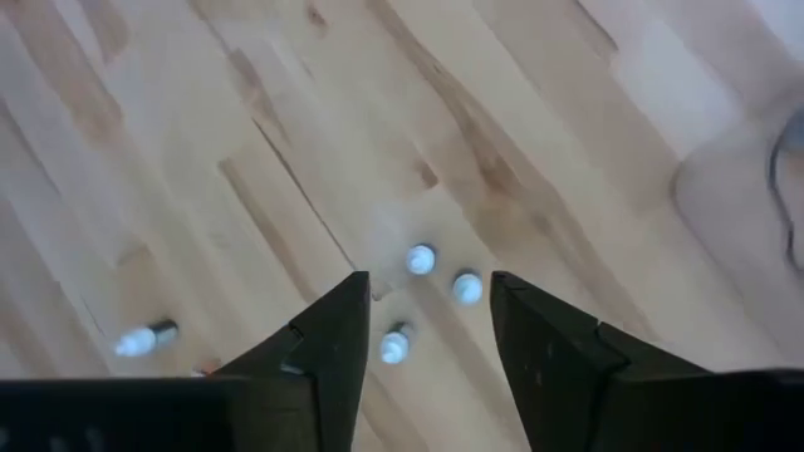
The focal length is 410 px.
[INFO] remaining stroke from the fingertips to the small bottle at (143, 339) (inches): 5.8
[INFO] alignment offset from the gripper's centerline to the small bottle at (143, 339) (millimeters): left 194 / down 123
